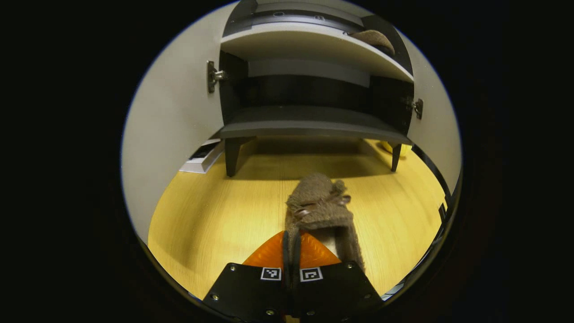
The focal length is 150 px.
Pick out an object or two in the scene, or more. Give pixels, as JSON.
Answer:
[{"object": "wooden floor", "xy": [210, 216]}, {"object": "brown fuzzy shoe", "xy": [318, 202]}, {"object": "shoe cabinet", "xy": [309, 126]}, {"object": "white flat box", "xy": [204, 156]}]

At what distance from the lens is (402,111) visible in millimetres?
291
